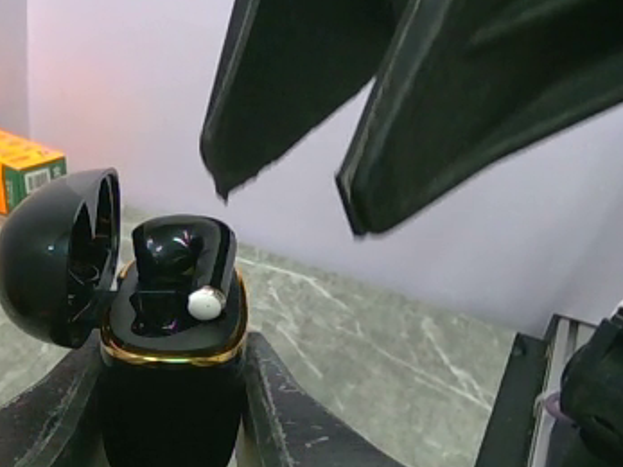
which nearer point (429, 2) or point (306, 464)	point (306, 464)
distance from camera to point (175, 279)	12 centimeters
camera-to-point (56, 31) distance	88 centimeters
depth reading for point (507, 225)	76 centimeters
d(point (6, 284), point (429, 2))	8 centimeters
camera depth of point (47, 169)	79 centimeters
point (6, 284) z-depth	9 centimeters
